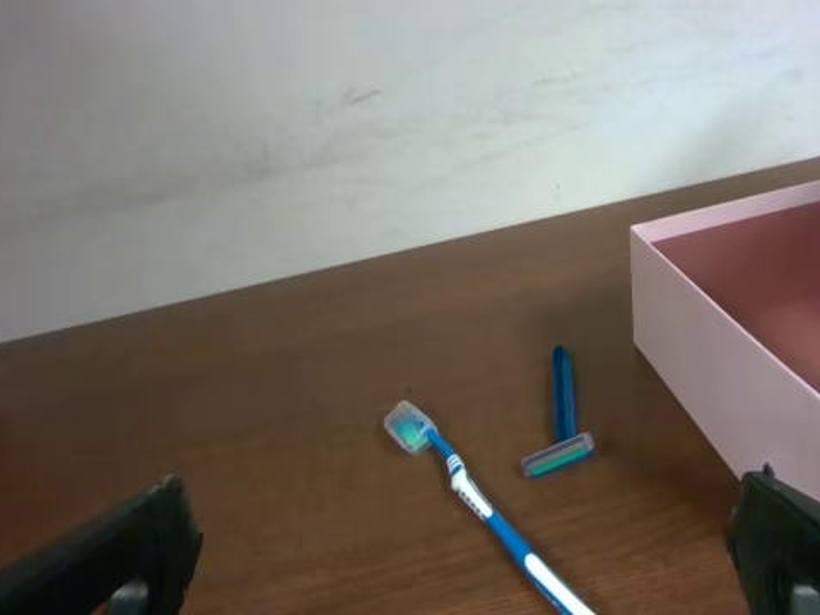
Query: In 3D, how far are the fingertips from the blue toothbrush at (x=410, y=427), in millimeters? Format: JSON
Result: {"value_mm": 265}
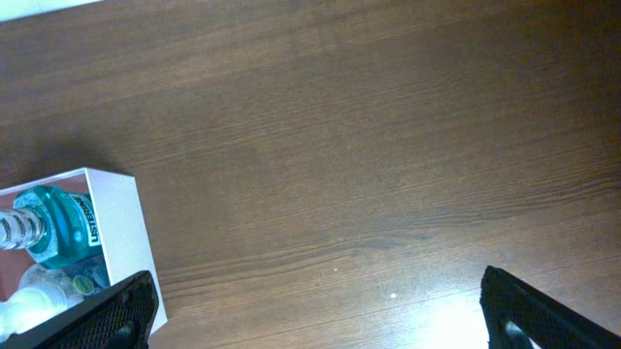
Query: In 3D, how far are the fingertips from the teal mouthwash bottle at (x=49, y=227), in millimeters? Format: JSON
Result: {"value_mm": 294}
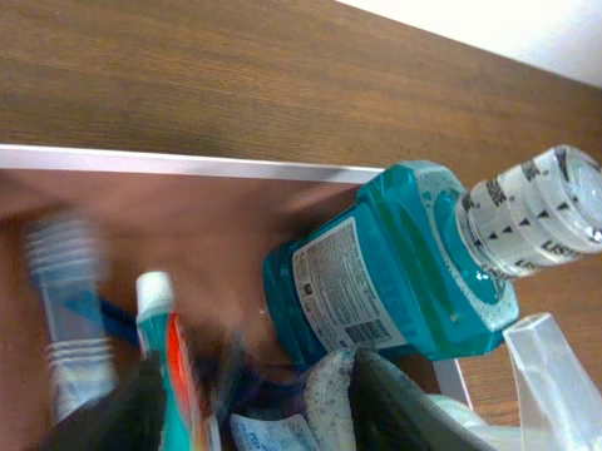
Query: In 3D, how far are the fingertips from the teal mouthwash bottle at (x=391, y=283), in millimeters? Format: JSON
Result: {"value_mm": 87}
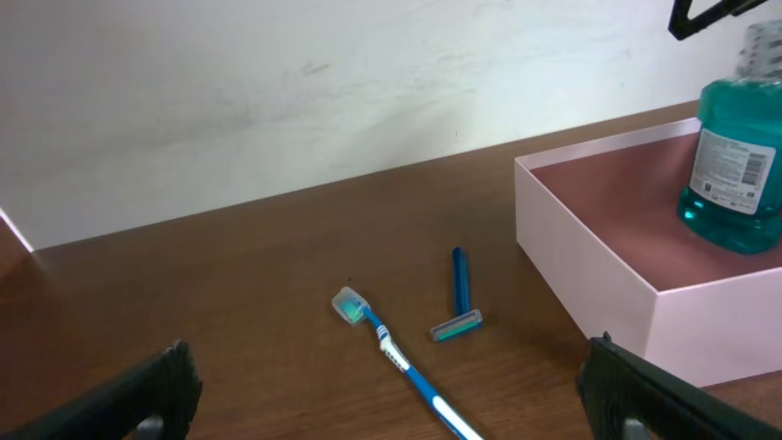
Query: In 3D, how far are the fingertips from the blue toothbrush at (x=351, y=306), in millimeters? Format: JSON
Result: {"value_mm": 264}
